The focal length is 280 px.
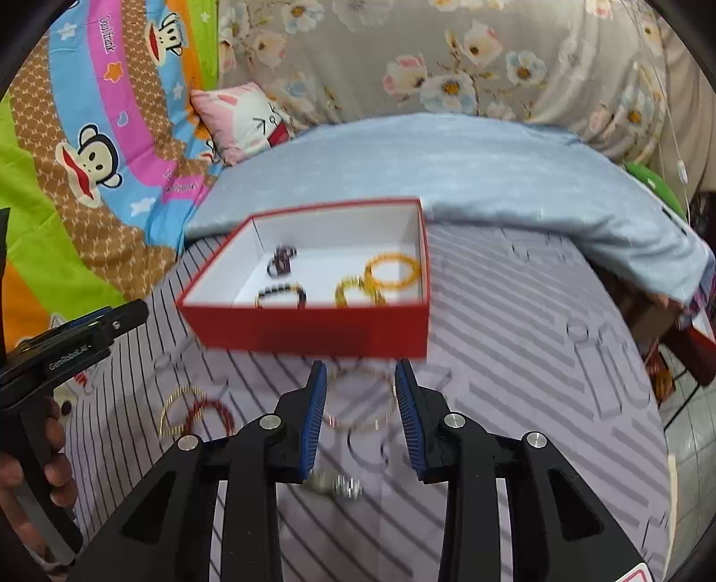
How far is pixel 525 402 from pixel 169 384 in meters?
0.329

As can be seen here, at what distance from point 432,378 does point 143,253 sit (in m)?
0.550

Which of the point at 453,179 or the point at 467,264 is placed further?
the point at 453,179

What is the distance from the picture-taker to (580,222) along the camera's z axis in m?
0.310

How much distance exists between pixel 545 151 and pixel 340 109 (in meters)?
0.787

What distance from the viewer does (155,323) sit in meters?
0.305

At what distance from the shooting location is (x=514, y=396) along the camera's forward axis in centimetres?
17.9

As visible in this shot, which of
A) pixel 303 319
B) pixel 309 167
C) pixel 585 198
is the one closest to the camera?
pixel 303 319

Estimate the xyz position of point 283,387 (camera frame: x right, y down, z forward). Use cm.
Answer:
(-6.4, 7.2, 22.0)

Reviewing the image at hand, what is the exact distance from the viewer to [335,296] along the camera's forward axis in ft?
0.954

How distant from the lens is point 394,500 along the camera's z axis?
144mm

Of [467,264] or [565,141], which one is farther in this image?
[565,141]

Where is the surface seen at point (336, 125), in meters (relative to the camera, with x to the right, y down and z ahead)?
(-0.095, -0.718, 0.965)

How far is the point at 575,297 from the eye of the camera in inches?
9.33

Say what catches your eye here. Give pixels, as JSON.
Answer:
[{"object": "thin gold bangle", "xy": [354, 427]}]

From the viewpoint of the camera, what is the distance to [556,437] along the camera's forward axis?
0.476 ft

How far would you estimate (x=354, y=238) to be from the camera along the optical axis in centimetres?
35.1

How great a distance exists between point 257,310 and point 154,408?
165 mm
